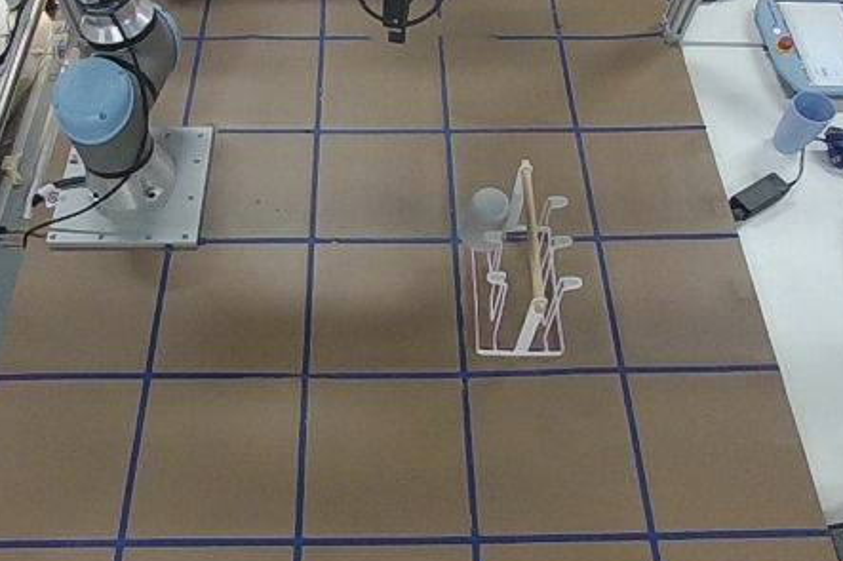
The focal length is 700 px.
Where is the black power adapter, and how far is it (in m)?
(752, 198), 1.277 m
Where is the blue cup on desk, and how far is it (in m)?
(807, 113), 1.301 m
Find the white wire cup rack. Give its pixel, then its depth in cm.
(516, 291), 112.7 cm
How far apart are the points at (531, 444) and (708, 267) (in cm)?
43.3
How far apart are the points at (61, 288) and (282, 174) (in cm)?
41.3
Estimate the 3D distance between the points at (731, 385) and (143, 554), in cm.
87.3
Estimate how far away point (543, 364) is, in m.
1.068
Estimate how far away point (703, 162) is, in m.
1.256
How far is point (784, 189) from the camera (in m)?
1.305
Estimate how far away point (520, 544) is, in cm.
93.9
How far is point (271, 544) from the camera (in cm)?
94.4
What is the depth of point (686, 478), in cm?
98.0
